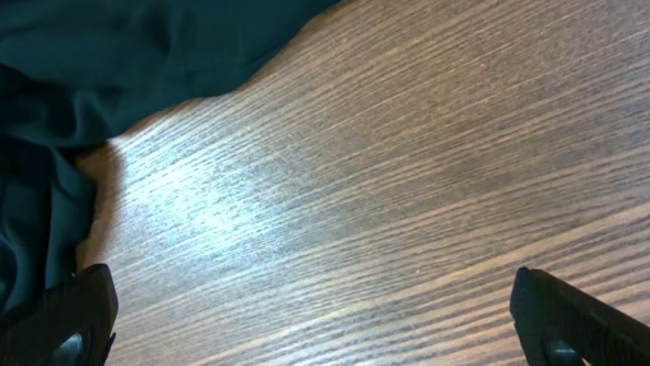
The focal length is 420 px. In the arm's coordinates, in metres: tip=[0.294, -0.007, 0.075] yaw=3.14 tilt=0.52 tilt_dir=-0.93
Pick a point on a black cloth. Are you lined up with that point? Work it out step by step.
Black cloth: pixel (106, 13)
Spot straight below the gripper: (389, 213)
Gap right in the image ≈ -0.154 m
Gap up in the image ≈ 0.098 m
Image right, in the arm's axes = (cos(yaw), sin(yaw)) = (cos(3.14), sin(3.14)) = (-1.000, 0.002)
Image up, in the arm's axes = (-sin(yaw), cos(yaw)) = (-0.002, -1.000)
Move = gap right * image right + gap up * image up = -0.154 * (-1.000, 0.002) + 0.098 * (-0.002, -1.000) = (0.154, -0.098) m
Target = tip + move = (0.294, -0.007) + (0.154, -0.098) = (0.448, -0.105) m
Distance to move = sqrt(0.154^2 + (-0.098)^2) = 0.183 m
Lined up (within 0.02 m)? 0.183 >= 0.02, so no
